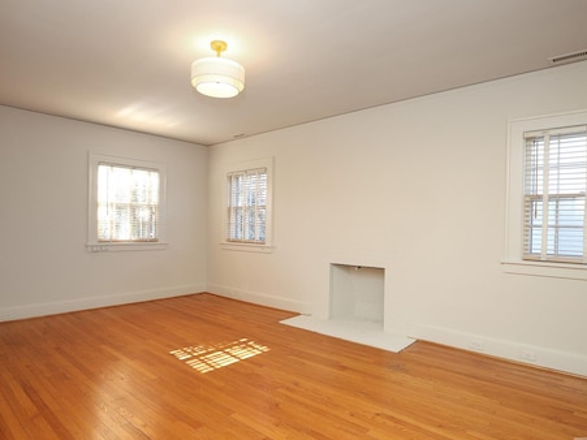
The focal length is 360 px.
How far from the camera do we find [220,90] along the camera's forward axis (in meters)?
3.08

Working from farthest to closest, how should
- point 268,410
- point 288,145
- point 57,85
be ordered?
point 288,145, point 57,85, point 268,410

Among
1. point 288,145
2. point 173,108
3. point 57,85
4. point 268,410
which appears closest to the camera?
point 268,410

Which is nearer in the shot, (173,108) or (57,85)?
(57,85)

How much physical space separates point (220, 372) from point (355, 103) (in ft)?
11.4

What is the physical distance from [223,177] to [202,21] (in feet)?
13.2

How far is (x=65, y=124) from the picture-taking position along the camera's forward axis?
17.2ft

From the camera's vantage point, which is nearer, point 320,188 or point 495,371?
point 495,371

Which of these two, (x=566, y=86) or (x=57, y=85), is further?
(x=57, y=85)

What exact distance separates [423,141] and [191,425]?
3.70 meters

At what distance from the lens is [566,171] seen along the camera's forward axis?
3369 millimetres

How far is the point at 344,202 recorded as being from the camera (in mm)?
4935

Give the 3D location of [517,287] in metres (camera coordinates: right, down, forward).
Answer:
(2.24, 0.68, 3.54)

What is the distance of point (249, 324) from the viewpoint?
187 inches

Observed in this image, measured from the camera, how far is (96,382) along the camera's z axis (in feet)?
9.62

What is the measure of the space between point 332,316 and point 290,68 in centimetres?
331

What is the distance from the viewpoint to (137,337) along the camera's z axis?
4.12 m

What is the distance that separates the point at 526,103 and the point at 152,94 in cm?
403

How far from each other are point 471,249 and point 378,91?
2043 millimetres

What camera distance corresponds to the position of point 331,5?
8.44 feet

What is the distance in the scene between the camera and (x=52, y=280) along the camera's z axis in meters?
5.07

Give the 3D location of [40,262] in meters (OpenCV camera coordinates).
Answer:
(-3.56, 0.61, 4.97)

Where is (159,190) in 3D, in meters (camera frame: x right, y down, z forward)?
(-2.35, -0.50, 6.25)
